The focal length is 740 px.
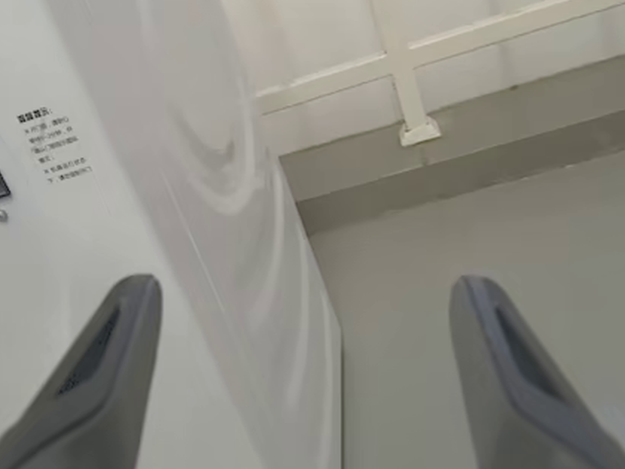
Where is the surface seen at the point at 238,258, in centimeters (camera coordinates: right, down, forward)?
(-6.1, 1.8, 59.0)

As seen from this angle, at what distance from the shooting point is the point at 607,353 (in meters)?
0.825

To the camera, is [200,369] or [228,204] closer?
[200,369]

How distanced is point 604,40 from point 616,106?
218 millimetres

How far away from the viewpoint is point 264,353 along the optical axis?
23.17 inches

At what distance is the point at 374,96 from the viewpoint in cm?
135.1

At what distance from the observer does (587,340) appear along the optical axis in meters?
0.852

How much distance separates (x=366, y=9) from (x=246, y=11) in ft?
0.669

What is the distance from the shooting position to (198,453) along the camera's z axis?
1.736 feet

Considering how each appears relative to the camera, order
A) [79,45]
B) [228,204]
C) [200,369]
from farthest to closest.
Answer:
1. [228,204]
2. [200,369]
3. [79,45]

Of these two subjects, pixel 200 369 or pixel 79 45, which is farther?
pixel 200 369

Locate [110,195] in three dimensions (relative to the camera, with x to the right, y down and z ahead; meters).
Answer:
(-0.120, -0.023, 0.430)

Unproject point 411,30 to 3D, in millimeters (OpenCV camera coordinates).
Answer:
(168, -354, 1262)

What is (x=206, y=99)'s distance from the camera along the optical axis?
0.616 metres

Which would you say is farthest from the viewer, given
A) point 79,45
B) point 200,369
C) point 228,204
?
point 228,204

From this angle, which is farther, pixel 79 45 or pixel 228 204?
pixel 228 204

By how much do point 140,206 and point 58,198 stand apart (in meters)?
0.048

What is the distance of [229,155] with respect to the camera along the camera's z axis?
25.08 inches

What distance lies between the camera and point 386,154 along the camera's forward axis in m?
1.300

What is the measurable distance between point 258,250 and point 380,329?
0.385 meters

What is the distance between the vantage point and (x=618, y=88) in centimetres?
125.7

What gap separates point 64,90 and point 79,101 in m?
0.010

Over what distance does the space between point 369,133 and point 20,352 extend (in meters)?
0.963
